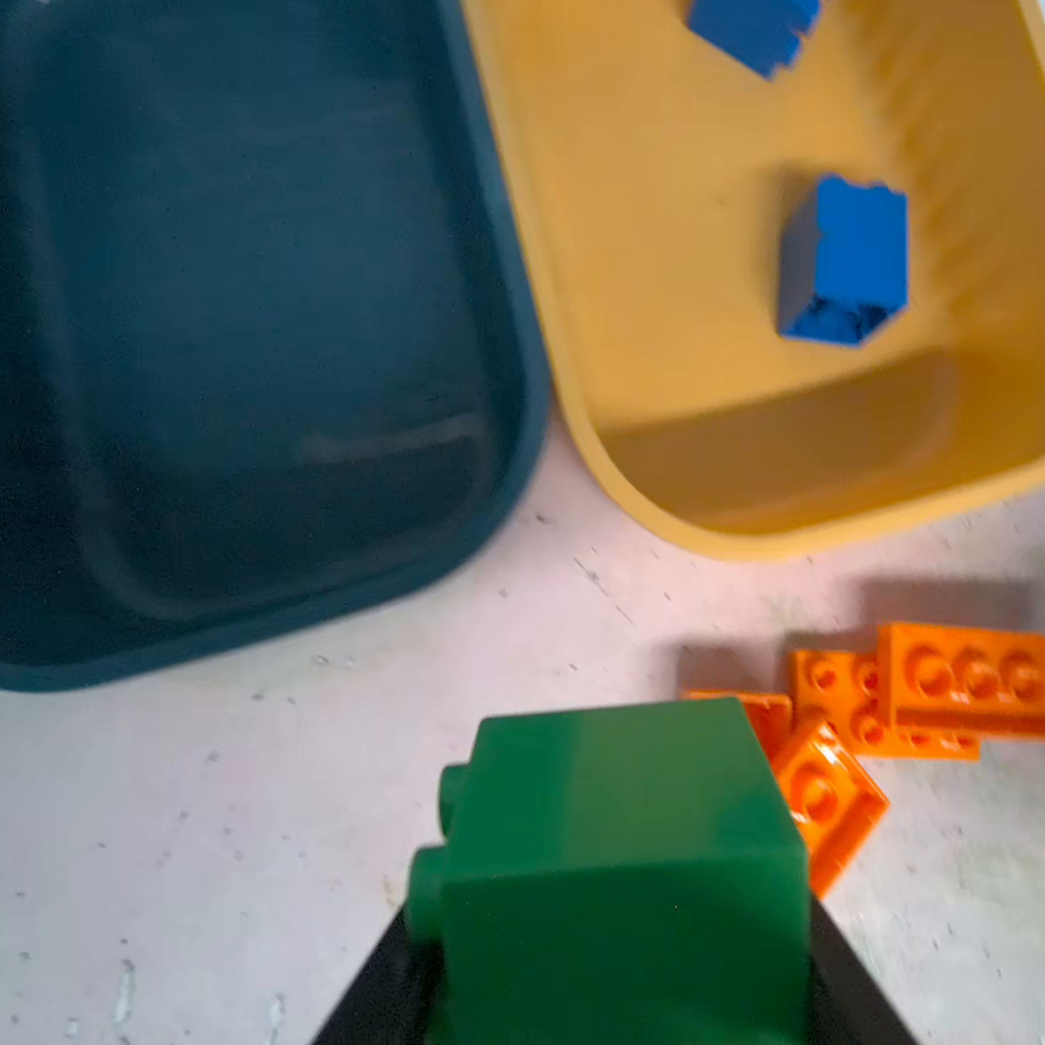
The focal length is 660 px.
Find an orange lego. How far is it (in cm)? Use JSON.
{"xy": [835, 798], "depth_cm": 19.6}
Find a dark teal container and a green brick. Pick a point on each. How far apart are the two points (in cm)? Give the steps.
Dark teal container: at (178, 364), depth ~ 21.9 cm
Green brick: at (614, 901), depth ~ 6.7 cm
Gap in the image plane ~ 16.6 cm
Depth gap = 21.9 - 6.7 = 15.2 cm
Total distance = sqrt(gap in the image plane**2 + depth gap**2) = sqrt(16.6**2 + 15.2**2) = 22.5 cm
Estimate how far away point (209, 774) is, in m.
0.206
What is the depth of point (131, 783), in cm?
20.4
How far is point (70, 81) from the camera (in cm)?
22.7
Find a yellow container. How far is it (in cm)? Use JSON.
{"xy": [763, 445], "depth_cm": 23.4}
